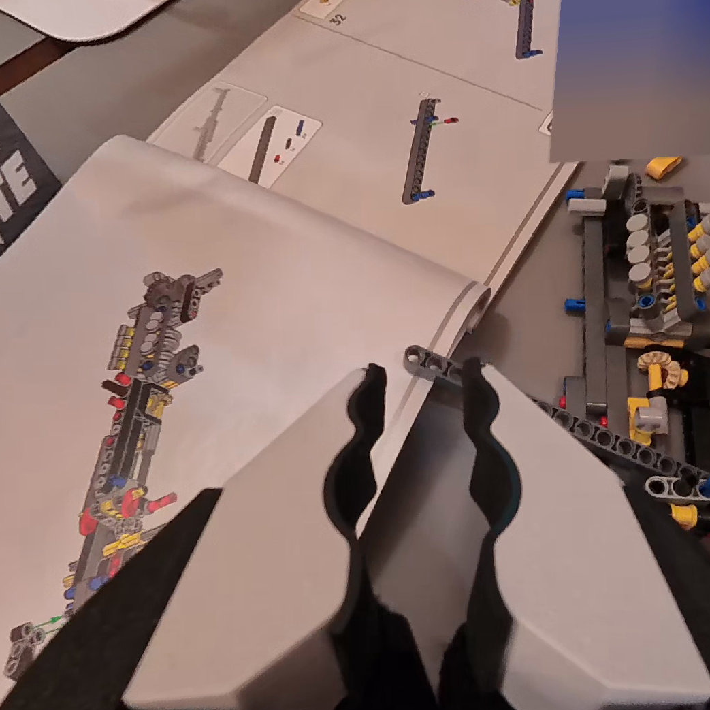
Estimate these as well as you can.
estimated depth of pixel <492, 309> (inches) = 9.5
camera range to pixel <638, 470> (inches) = 7.1
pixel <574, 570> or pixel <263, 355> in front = pixel <574, 570>
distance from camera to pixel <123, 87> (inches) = 13.3
